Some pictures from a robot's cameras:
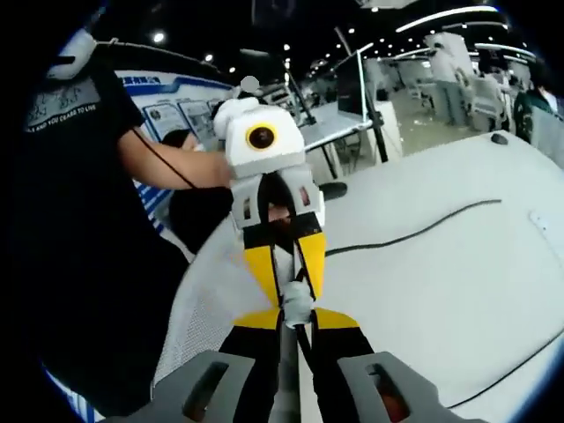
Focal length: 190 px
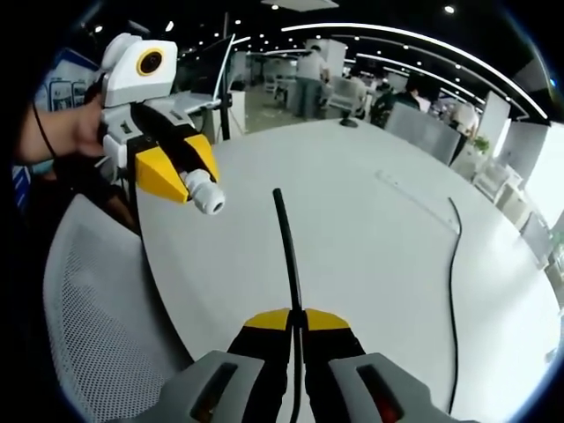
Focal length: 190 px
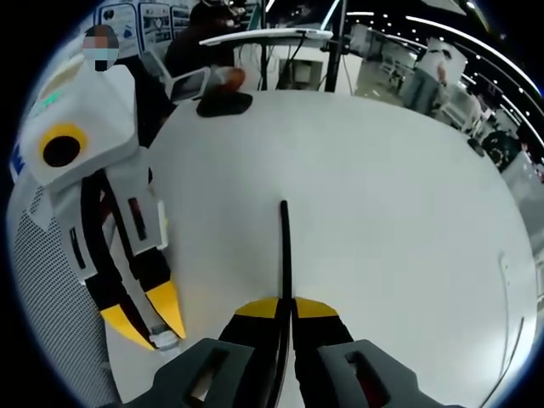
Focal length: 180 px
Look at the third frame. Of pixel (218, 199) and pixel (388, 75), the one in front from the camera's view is pixel (218, 199).
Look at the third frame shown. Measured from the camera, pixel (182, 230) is 14.7 cm away.
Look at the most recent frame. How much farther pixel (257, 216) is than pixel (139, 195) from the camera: 7.4 cm.
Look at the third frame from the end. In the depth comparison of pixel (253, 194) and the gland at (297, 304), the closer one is the gland at (297, 304).
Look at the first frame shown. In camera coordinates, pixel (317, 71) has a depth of 364.6 cm.
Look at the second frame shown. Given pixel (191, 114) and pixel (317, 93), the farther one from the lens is pixel (317, 93).
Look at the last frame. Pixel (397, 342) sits 9.5 cm from the camera.
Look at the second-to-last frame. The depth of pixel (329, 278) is 26.0 cm.
